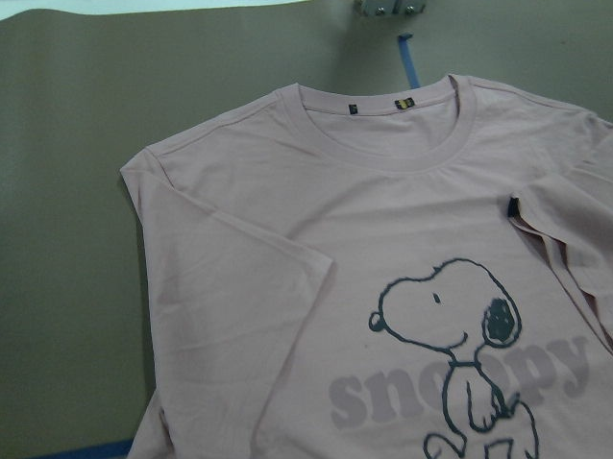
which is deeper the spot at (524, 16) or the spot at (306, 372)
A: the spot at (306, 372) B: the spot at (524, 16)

B

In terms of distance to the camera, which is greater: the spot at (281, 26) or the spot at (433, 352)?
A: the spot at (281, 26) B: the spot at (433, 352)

A

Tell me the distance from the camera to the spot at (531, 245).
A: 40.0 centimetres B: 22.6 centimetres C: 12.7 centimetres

A

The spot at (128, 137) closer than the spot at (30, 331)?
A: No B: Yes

A

